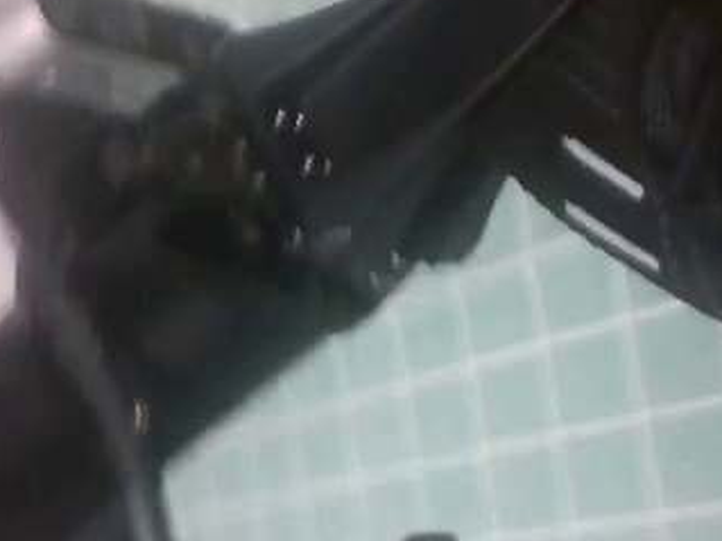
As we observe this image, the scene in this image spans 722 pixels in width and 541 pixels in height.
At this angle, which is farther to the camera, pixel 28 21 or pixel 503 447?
pixel 503 447

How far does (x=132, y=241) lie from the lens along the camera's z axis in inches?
11.47

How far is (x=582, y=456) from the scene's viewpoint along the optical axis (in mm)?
575

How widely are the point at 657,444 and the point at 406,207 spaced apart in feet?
0.948

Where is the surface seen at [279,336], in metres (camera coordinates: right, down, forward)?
(-0.018, 0.014, 0.298)

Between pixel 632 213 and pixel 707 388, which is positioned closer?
pixel 632 213

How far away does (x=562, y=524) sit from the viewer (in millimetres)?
580

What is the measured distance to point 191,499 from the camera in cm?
83.7

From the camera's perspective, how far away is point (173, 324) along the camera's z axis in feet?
0.966

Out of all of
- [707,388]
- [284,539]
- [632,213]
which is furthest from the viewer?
[284,539]

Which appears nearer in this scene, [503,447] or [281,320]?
[281,320]

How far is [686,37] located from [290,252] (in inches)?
3.75

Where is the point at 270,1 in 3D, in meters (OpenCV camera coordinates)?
(-0.051, -0.152, 0.796)

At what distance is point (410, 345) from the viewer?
66.7 centimetres

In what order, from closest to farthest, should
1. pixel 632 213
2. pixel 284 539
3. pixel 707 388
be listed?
pixel 632 213, pixel 707 388, pixel 284 539

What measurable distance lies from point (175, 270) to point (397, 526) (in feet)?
1.324

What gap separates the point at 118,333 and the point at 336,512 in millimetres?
431

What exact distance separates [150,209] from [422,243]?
58 mm

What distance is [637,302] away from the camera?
1.818 feet

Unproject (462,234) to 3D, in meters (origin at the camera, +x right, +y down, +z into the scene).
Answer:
(0.022, -0.008, 0.295)

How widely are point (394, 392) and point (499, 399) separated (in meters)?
0.073

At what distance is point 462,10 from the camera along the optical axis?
26.8cm

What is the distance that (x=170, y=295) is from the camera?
0.292 metres
